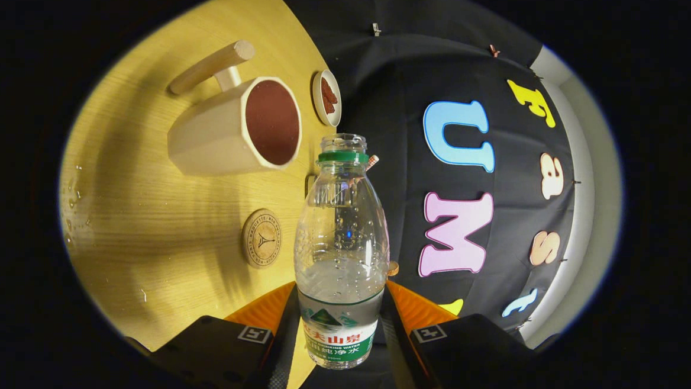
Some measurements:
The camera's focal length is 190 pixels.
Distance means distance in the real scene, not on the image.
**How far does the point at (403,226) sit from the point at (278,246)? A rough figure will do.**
About 491 millimetres.

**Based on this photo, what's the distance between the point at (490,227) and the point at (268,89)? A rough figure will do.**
About 814 millimetres.

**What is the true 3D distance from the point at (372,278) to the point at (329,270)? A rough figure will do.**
About 26 millimetres.

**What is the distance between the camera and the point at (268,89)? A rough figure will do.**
About 105 millimetres.

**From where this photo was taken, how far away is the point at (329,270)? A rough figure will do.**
About 97 millimetres.

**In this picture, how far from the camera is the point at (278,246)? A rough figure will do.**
About 280 millimetres.

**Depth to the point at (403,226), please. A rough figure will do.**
About 658 millimetres.

